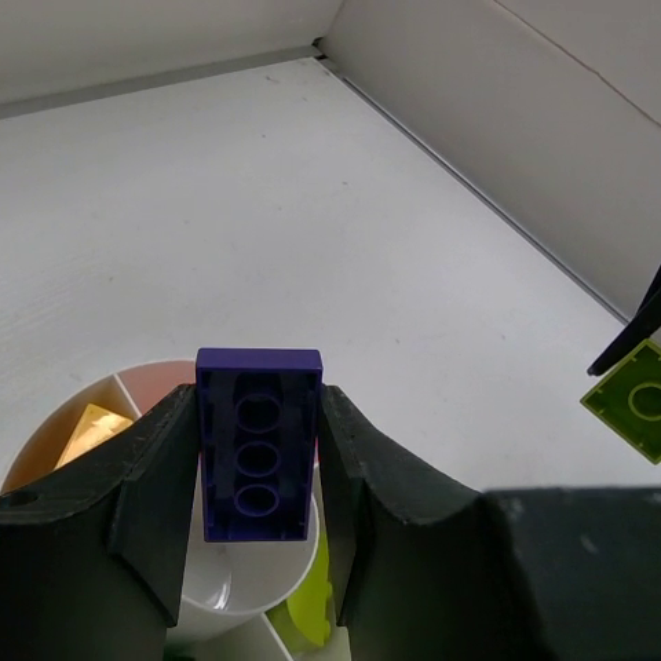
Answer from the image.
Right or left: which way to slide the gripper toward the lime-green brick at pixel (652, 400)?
Right
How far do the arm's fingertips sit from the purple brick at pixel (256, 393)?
Roughly 0.018 metres
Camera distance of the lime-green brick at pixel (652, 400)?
Roughly 0.187 metres
